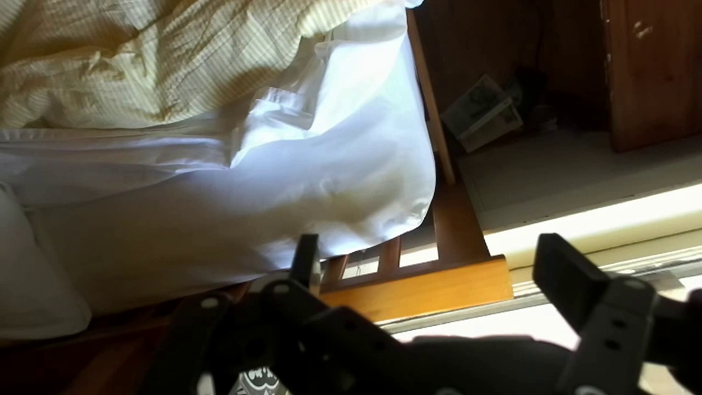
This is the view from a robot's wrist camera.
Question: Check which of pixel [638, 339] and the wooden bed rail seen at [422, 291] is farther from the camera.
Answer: The wooden bed rail seen at [422, 291].

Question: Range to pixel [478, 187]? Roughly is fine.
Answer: 1.01 meters.

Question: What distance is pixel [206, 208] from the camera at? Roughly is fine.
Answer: 0.69 meters.

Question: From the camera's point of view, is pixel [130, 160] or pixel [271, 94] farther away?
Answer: Pixel [130, 160].

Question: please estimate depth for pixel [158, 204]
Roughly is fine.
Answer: 0.71 meters.

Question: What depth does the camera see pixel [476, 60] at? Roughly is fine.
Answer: 1.31 meters.

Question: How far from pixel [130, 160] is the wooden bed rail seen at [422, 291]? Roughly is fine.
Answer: 0.51 meters.

